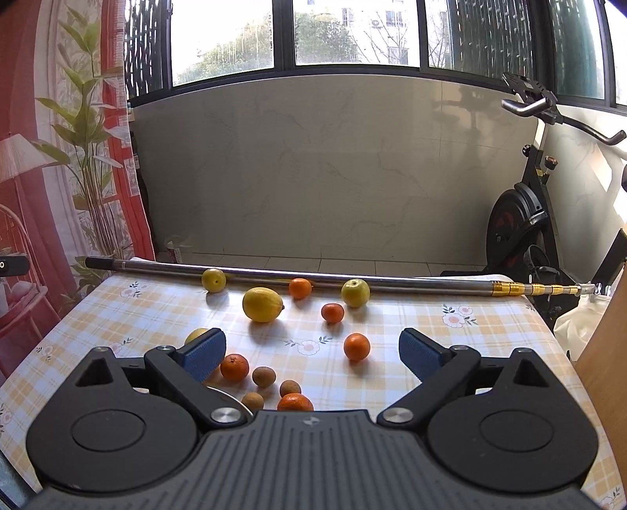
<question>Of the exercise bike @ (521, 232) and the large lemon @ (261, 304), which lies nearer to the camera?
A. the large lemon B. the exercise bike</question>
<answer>A.</answer>
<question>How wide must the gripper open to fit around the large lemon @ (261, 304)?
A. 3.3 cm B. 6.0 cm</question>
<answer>B.</answer>
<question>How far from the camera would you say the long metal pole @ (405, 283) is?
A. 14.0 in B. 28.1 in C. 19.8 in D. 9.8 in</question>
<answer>C.</answer>
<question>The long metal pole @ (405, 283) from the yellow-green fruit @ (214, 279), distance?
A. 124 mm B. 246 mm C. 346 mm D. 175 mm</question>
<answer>C.</answer>
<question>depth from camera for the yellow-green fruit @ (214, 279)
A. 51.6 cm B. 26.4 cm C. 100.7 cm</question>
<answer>A.</answer>
